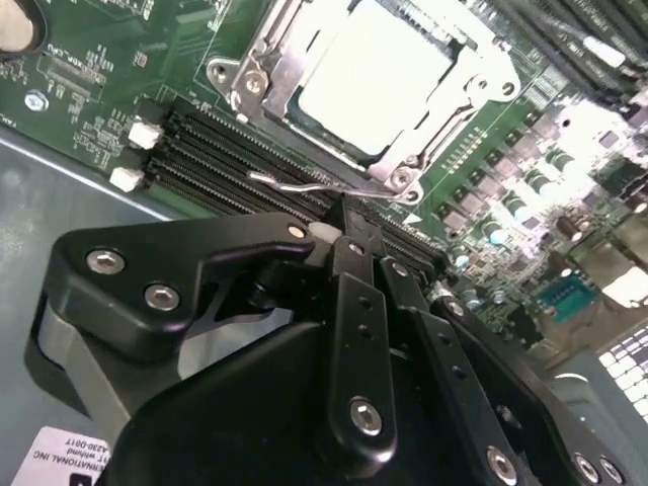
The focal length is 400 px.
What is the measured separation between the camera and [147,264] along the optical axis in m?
0.08

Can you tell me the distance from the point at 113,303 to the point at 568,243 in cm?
21.0

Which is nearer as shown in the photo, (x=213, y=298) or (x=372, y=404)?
(x=372, y=404)

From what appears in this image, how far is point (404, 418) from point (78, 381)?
0.199 ft

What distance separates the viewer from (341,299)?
92 millimetres

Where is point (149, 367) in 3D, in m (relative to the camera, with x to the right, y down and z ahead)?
(-0.031, 0.023, 0.071)

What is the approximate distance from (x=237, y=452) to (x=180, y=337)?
23mm

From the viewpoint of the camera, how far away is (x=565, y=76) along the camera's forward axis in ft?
0.51

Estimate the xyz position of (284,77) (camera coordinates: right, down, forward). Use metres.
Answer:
(-0.014, -0.059, 0.144)

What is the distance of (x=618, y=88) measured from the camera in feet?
0.50

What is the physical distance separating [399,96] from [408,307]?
0.273 ft

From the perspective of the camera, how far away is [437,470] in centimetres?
6.8

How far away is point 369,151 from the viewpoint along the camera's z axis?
162mm

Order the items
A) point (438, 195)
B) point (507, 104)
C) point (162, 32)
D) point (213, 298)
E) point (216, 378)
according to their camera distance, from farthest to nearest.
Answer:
point (438, 195) > point (507, 104) > point (162, 32) > point (213, 298) > point (216, 378)

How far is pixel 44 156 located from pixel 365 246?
133 millimetres

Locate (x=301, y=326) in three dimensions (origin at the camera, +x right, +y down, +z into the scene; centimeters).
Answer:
(-0.5, 1.9, 8.9)

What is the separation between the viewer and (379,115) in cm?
15.4

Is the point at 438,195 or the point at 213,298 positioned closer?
the point at 213,298

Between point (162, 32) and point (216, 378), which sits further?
point (162, 32)

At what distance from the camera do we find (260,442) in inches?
2.39

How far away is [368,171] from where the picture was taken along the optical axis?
16.8 centimetres

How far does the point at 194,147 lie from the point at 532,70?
135 millimetres

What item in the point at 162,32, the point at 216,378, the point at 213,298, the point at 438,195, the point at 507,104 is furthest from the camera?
the point at 438,195
